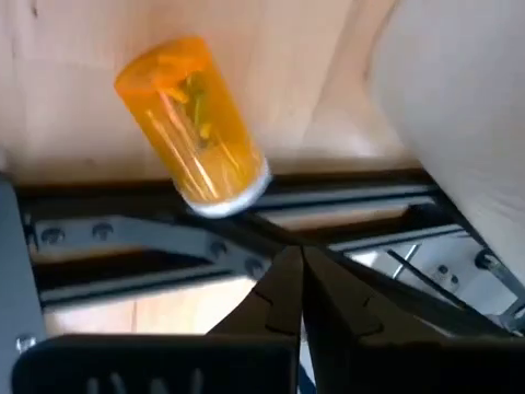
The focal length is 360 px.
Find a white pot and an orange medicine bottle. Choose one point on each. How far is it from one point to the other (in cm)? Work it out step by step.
White pot: at (505, 143), depth ≈ 15.0 cm
Orange medicine bottle: at (189, 114), depth ≈ 14.9 cm
Gap in the image plane ≈ 13.5 cm
Depth gap = 15.0 - 14.9 = 0.1 cm
Total distance = √(gap in the image plane² + depth gap²) = √(13.5² + 0.1²) = 13.5 cm
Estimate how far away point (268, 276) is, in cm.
8.1
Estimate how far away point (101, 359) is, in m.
0.035
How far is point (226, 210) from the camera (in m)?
0.170
